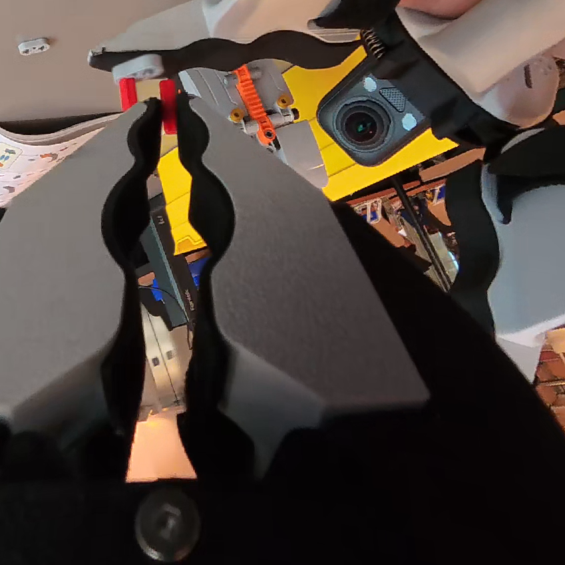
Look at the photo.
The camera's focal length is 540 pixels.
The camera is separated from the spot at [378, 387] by 0.075 m.
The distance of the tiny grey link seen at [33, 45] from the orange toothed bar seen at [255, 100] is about 0.132 m.
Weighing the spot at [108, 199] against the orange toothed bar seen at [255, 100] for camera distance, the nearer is the spot at [108, 199].
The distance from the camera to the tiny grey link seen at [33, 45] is 0.231 m.
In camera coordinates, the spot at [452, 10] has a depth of 0.173 m.
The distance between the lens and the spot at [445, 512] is 0.066 m.
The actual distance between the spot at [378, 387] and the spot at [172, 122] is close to 0.088 m.
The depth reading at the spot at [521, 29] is 0.154 m.
